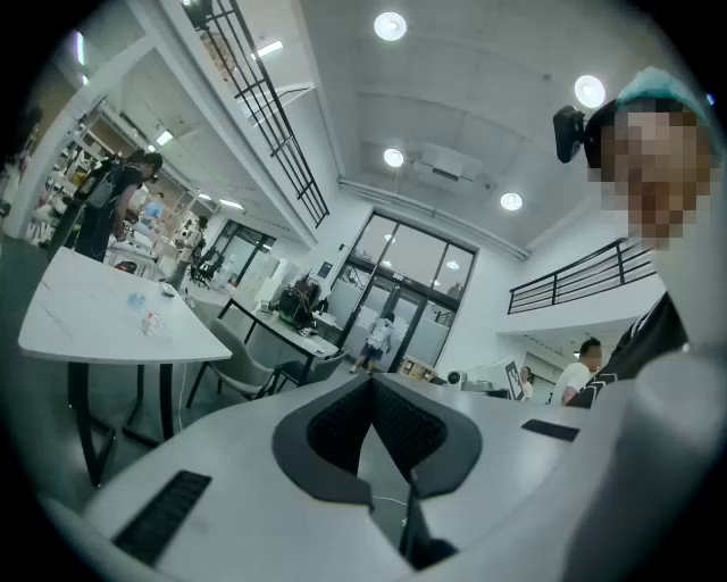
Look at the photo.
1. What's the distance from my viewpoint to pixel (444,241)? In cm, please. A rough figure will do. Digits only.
500
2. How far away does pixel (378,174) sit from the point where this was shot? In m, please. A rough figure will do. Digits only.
4.93
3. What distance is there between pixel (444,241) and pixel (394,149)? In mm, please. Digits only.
3001
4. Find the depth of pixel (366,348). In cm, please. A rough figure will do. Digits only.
440
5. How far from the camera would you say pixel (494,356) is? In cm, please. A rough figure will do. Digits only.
379
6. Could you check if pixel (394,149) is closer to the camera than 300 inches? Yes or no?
yes
